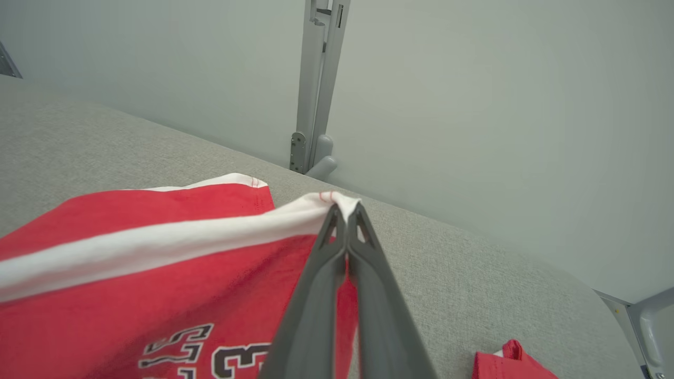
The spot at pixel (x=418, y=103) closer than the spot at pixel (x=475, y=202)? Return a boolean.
true
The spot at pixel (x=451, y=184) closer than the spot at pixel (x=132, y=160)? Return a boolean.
false
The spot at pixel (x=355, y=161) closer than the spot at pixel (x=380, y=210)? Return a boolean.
false
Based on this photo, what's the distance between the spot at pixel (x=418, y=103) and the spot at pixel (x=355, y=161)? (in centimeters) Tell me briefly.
~16.8 cm
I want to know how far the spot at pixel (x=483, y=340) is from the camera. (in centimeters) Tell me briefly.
About 23.4 cm from the camera.
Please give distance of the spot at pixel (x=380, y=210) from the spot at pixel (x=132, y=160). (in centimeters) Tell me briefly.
30.0 cm
